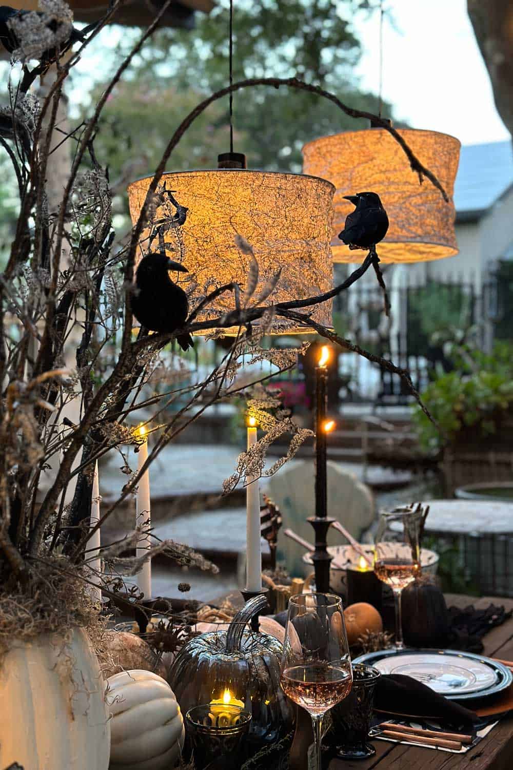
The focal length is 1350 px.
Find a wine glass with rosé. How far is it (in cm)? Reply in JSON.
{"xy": [398, 556], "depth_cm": 216.4}
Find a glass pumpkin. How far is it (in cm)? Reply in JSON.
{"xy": [236, 675], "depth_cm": 164.9}
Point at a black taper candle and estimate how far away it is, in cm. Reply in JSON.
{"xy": [320, 480], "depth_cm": 214.2}
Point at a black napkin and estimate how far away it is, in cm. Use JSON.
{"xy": [419, 701], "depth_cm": 186.8}
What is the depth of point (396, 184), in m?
2.37
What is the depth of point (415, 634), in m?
2.14
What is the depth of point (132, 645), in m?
1.79
